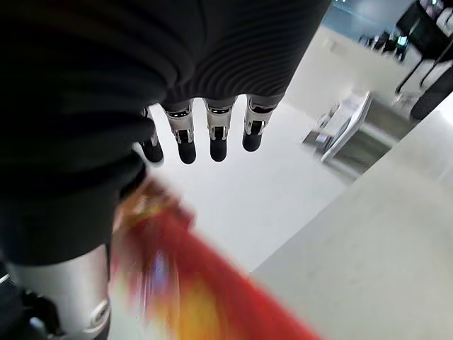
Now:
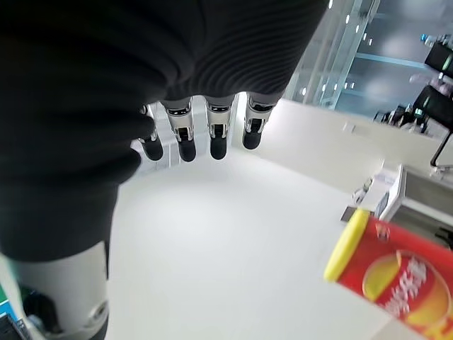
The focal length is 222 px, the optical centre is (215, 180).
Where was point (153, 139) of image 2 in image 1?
on the gripper
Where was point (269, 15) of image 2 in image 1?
on the gripper
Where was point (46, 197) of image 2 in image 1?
on the gripper
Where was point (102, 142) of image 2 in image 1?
on the gripper
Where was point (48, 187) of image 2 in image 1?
on the gripper
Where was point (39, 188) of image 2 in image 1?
on the gripper
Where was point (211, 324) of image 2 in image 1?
hidden
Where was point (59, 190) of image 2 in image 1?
on the gripper
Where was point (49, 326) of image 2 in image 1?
on the gripper
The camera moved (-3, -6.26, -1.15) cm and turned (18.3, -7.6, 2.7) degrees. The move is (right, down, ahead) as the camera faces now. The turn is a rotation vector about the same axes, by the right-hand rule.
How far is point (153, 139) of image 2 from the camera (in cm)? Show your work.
In image 1: it moves with the camera, so can't triangulate
Depth by eye ≈ 17.1 cm
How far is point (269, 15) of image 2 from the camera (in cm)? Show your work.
In image 1: it moves with the camera, so can't triangulate
Depth by eye ≈ 5.7 cm
